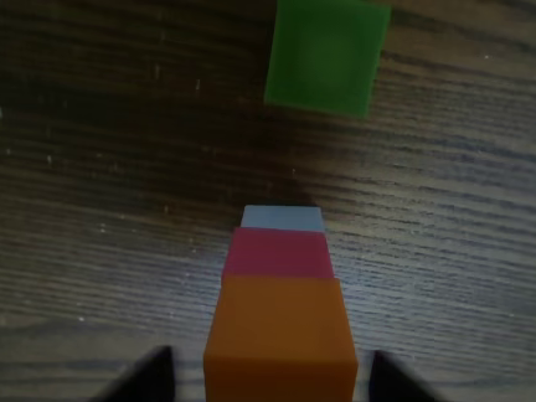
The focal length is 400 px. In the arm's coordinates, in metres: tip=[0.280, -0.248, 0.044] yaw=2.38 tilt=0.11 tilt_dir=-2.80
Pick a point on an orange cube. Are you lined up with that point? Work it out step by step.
Orange cube: at (281, 325)
Where the gripper would land: (269, 269)
Gap right in the picture ~ 0.003 m
Gap up in the picture ~ 0.022 m (as if seen from straight overhead; perspective puts the point's pixel below the landing spot)
Picture right, in the arm's axes = (cos(yaw), sin(yaw)) = (cos(2.38), sin(2.38)) = (-0.724, 0.690)
Picture up, in the arm's axes = (-sin(yaw), cos(yaw)) = (-0.690, -0.724)
Move = gap right * picture right + gap up * picture up = 0.003 * (-0.724, 0.690) + 0.022 * (-0.690, -0.724) = (-0.017, -0.014) m
Goal = tip + move = (0.280, -0.248) + (-0.017, -0.014) = (0.263, -0.262) m
Distance to move = sqrt((-0.017)**2 + (-0.014)**2) = 0.022 m
Lined up (within 0.02 m)? 0.022 >= 0.02, so no
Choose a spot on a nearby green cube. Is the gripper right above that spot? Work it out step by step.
Nearby green cube: at (326, 56)
Where the gripper would land: (269, 269)
Gap right in the picture ~ 0.014 m
Gap up in the picture ~ 0.070 m
Picture right, in the arm's axes = (cos(yaw), sin(yaw)) = (cos(2.38), sin(2.38)) = (-0.724, 0.690)
Picture up, in the arm's axes = (-sin(yaw), cos(yaw)) = (-0.690, -0.724)
Move = gap right * picture right + gap up * picture up = 0.014 * (-0.724, 0.690) + 0.070 * (-0.690, -0.724) = (-0.058, -0.041) m
Goal = tip + move = (0.280, -0.248) + (-0.058, -0.041) = (0.222, -0.289) m
Distance to move = sqrt((-0.058)**2 + (-0.041)**2) = 0.071 m
Lined up (within 0.02 m)? 0.071 >= 0.02, so no
